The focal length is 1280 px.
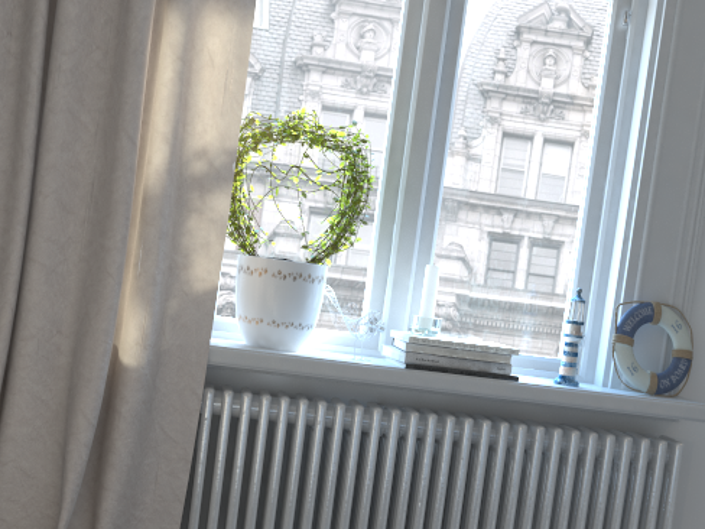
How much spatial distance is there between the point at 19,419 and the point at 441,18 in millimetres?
1388

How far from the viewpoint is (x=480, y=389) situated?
2928mm

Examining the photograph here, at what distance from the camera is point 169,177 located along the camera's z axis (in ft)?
9.07

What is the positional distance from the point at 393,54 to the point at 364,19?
0.36 feet

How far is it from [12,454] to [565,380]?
1282mm

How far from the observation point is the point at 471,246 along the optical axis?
3240 mm

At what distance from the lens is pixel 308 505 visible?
115 inches

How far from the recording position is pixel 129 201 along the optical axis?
107 inches

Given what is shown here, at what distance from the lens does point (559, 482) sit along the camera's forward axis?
3041mm

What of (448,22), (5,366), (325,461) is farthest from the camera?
(448,22)

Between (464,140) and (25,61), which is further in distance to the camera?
(464,140)

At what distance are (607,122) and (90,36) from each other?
4.26ft

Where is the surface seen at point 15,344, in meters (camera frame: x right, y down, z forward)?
(-0.71, 0.17, 2.71)

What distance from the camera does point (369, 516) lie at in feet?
10.1

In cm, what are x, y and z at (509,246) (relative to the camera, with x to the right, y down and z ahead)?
(40, -4, 325)

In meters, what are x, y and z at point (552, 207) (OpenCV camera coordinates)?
(0.51, -0.14, 3.26)

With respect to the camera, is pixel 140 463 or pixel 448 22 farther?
pixel 448 22

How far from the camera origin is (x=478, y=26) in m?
3.24

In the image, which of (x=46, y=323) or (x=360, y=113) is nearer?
(x=46, y=323)

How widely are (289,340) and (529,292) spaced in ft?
2.19

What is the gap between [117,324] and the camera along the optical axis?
280cm

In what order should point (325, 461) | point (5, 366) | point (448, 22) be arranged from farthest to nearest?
1. point (448, 22)
2. point (325, 461)
3. point (5, 366)

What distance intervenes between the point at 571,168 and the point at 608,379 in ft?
1.78
